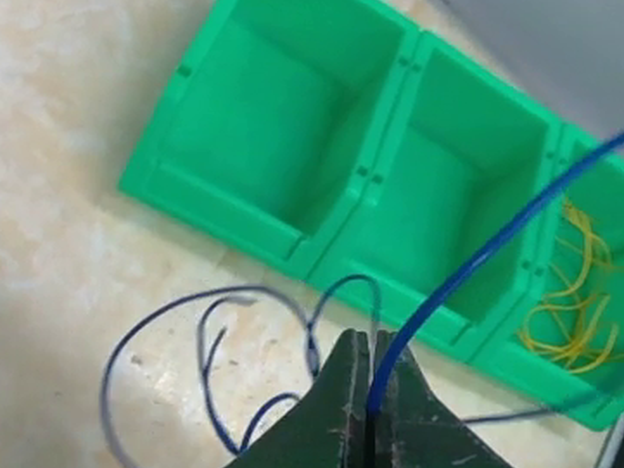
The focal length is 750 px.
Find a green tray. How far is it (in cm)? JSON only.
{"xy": [261, 139], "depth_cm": 50.0}
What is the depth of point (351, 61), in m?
0.522
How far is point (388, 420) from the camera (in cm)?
9.8
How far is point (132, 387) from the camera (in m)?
0.414
